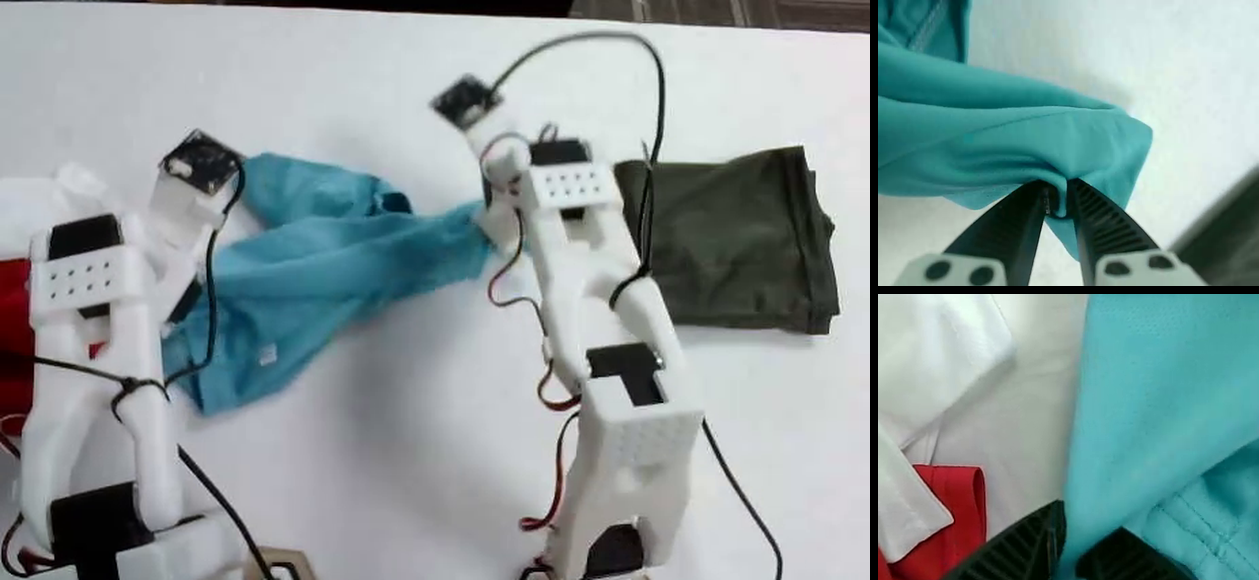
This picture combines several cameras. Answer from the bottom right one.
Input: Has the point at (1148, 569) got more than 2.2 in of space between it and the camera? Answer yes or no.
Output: Yes
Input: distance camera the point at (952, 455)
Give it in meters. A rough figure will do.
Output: Estimated at 0.20 m.
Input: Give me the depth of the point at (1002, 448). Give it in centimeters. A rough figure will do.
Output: Its depth is about 19 cm.
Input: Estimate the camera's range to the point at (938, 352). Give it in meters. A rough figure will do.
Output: It's about 0.17 m away.
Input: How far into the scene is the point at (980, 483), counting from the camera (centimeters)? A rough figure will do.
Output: The depth is 19 cm.
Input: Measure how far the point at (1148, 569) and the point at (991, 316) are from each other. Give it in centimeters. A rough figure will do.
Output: About 11 cm apart.
